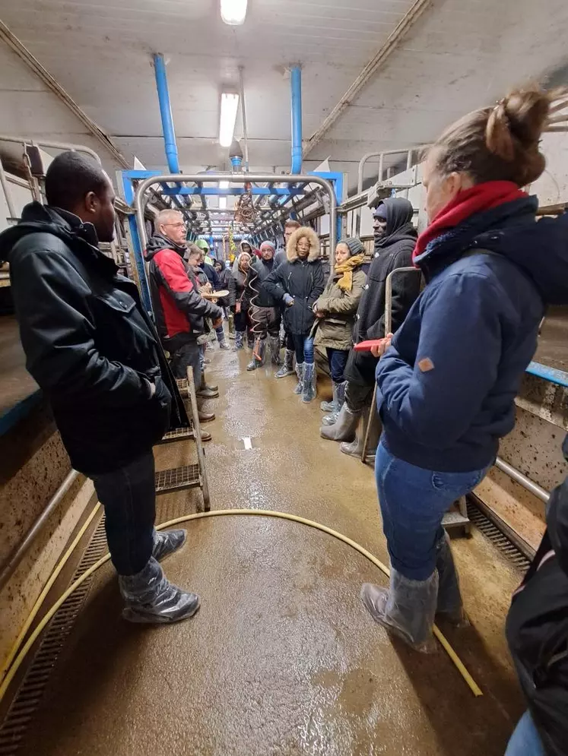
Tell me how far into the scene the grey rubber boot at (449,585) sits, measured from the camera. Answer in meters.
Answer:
1.420 m
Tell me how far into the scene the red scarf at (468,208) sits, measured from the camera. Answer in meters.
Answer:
0.908 m
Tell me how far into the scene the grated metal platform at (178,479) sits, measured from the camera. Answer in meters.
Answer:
2.001 m
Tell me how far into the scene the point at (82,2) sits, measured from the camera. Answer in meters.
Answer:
2.306 m
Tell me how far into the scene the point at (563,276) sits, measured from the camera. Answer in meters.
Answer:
0.891 m
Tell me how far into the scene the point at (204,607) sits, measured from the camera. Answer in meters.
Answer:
1.557 m
